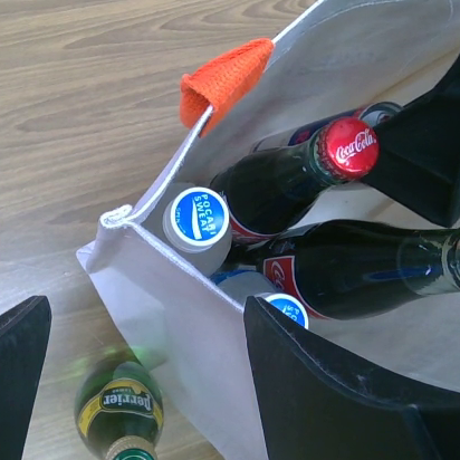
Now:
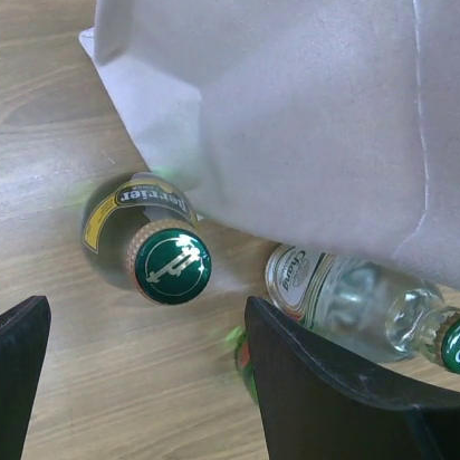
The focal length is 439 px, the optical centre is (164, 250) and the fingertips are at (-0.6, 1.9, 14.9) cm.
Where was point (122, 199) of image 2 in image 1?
[104, 402]
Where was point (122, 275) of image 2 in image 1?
out of view
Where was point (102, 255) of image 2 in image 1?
[89, 442]
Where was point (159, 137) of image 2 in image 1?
[135, 326]
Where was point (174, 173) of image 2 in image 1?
[148, 352]
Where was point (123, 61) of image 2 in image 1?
[109, 271]
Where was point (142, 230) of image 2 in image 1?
[114, 445]
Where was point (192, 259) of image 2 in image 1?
out of view
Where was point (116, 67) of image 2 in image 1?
[104, 274]
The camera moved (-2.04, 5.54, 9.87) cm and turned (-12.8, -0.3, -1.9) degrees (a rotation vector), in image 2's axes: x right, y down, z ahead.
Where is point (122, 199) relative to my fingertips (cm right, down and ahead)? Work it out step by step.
Match in image 1: (104, 402)
Lens distortion: small
With the camera's turn undone = (104, 402) rotated by (12.8, 0.3, 1.9) degrees = (106, 297)
Disparity in y = 297 - 199 = 98 px
Pixels from centre = 297 - 250 = 47 px
Depth = (focal length * move down - pixels from centre * move ahead) / disparity = (439 * 5.54 - 47 * 9.87) / 98 = (2432.06 - 463.89) / 98 = 1968.17 / 98 = 20.1 cm
Right of the camera = (x - centre x) * depth / focal length = (122 - 164) * 20.1 / 439 = -1.9 cm
Down from the camera = (y - centre y) * depth / focal length = (199 - 250) * 20.1 / 439 = -2.3 cm
From the fingertips = (right, down, depth) - fingertips = (-1.9, -2.3, 20.1) - (-0.6, 1.9, 14.9) = (-1.3, -4.2, 5.2) cm
Is that point where the fingertips would close? no
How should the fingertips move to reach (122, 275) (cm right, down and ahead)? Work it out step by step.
Match in image 1: out of view, so can't triangulate
Estimated depth ≈ 18.7 cm
Right of the camera = (x - centre x) * depth / focal length = (122 - 164) * 18.7 / 439 = -1.8 cm
Down from the camera = (y - centre y) * depth / focal length = (275 - 250) * 18.7 / 439 = 1.1 cm
From the fingertips = (right, down, depth) - fingertips = (-1.8, 1.1, 18.7) - (-0.6, 1.9, 14.9) = (-1.2, -0.8, 3.8) cm
Is that point where the fingertips would close? no
